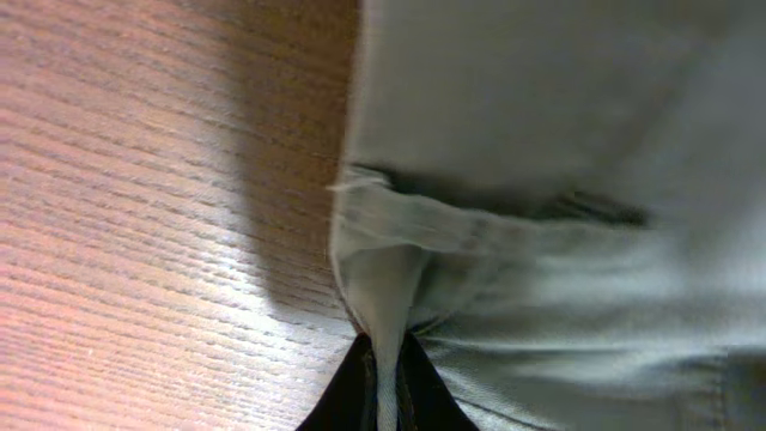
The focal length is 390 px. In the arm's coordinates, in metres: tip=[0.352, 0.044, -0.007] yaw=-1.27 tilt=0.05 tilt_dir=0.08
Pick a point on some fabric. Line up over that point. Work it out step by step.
Fabric: pixel (578, 301)
Where the gripper would land: (382, 343)
Gap right in the picture: about 0.046 m
Gap up in the picture: about 0.015 m
Picture right, in the arm's axes = (cos(yaw), sin(yaw)) = (cos(-1.27), sin(-1.27)) = (0.296, -0.955)
Picture up, in the arm's axes = (-sin(yaw), cos(yaw)) = (0.955, 0.296)
Move = gap right * picture right + gap up * picture up = 0.046 * (0.296, -0.955) + 0.015 * (0.955, 0.296) = (0.028, -0.039) m
Target = tip + move = (0.352, 0.044) + (0.028, -0.039) = (0.380, 0.005) m
Distance to move = sqrt(0.028^2 + (-0.039)^2) = 0.048 m
Lined up to begin with (within 0.02 m)? 0.048 >= 0.02, so no
